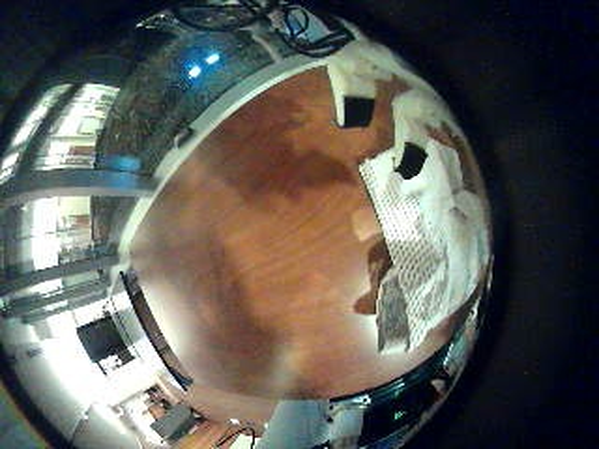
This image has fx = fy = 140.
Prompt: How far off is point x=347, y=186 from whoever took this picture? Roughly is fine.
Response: 14 centimeters.

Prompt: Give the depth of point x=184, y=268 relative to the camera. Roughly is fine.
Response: 29 centimeters.

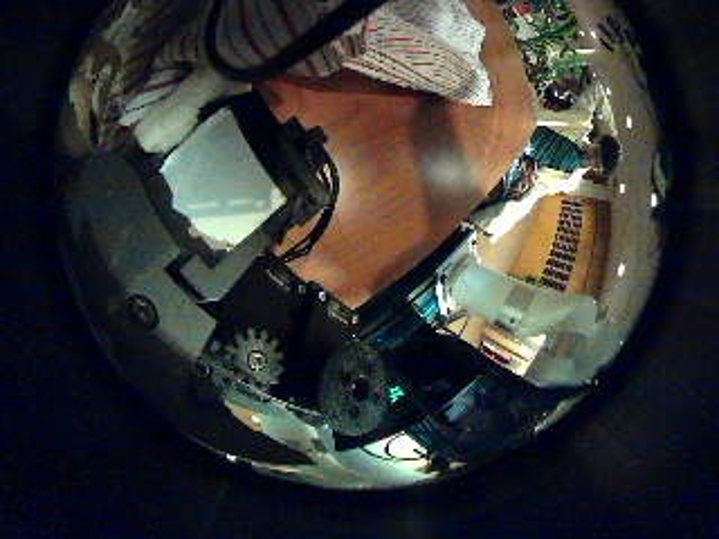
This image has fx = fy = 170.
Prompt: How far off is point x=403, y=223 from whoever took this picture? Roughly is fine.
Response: 15 centimeters.

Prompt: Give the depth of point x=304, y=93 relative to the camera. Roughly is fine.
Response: 10 centimeters.

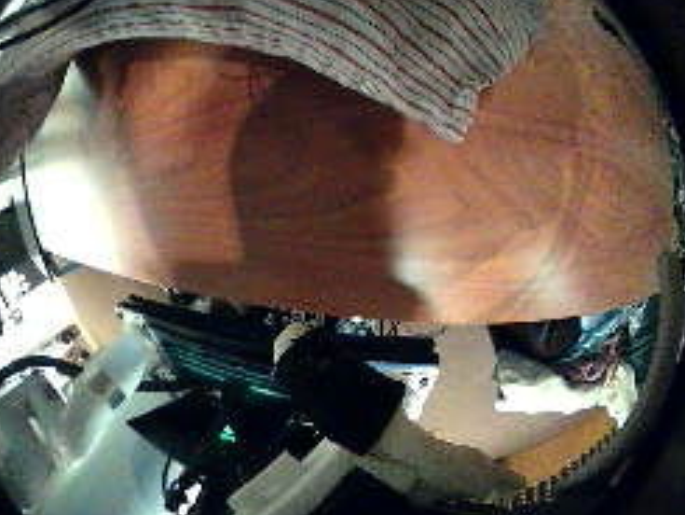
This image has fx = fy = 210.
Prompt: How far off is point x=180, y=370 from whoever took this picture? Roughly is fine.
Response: 34 centimeters.

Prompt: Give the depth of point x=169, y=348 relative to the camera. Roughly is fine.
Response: 31 centimeters.

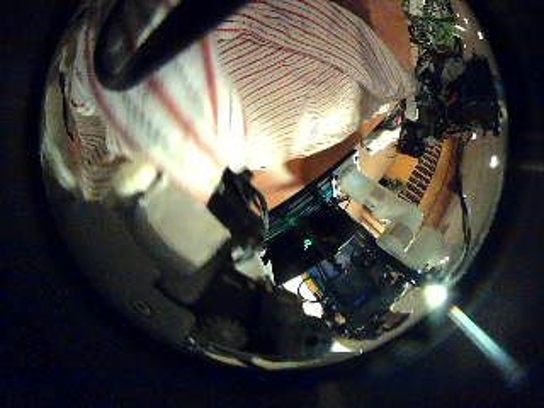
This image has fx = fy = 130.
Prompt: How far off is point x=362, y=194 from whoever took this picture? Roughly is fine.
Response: 33 centimeters.

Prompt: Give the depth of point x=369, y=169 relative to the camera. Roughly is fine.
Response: 239 centimeters.

